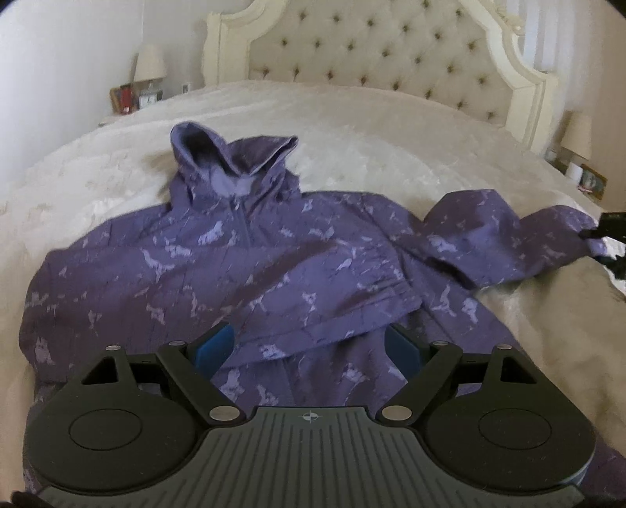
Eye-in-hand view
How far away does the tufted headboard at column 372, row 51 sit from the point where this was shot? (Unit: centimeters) Maybe 100.0cm.
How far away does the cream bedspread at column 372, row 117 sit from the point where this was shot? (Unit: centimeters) Maybe 80.0cm.
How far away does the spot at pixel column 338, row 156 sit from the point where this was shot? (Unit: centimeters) Maybe 54.7cm.
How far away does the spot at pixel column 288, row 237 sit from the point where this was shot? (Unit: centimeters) Maybe 32.7cm.
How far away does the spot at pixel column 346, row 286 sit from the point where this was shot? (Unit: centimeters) Maybe 26.8cm.
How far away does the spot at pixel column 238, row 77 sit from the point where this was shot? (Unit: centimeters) Maybe 121.3cm.
